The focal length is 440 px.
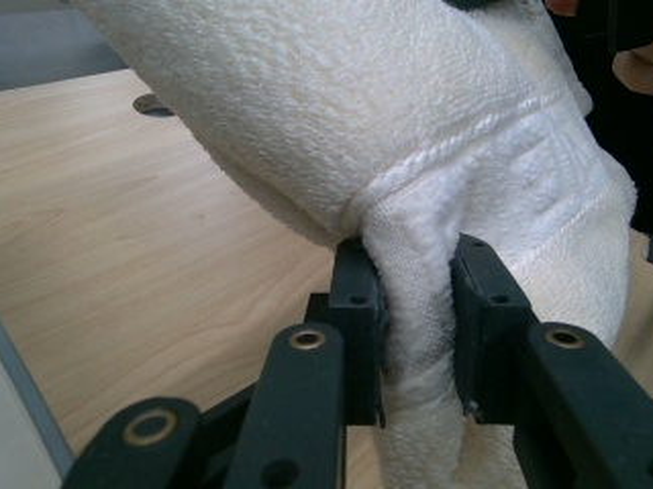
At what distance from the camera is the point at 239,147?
89 millimetres

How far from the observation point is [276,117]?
8.3 cm

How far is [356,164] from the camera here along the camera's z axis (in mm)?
87

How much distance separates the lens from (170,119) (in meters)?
0.439

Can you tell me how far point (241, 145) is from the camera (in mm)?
88

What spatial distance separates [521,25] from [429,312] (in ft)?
0.421

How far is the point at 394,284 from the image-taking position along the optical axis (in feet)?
0.290

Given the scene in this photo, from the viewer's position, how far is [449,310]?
90mm

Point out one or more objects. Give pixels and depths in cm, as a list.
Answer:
- folded towel [423, 113]: 9.2 cm

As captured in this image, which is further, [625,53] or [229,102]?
[625,53]

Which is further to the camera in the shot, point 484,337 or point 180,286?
point 180,286

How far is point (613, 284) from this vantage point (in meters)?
0.121

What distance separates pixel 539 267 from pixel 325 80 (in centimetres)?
7.2

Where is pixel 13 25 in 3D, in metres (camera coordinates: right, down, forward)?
(-1.210, -0.853, 1.824)

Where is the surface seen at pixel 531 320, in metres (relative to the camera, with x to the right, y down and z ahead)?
(0.035, 0.013, 0.073)

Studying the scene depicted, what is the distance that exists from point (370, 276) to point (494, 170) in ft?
0.156

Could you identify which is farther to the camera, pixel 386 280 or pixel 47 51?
pixel 47 51

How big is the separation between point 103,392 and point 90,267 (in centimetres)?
9.2
